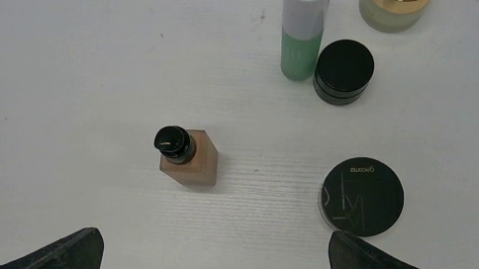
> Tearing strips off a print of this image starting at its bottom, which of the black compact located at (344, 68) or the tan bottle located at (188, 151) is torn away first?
the tan bottle
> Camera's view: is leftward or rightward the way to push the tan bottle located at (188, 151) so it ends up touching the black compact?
rightward
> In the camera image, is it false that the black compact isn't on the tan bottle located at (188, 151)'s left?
no
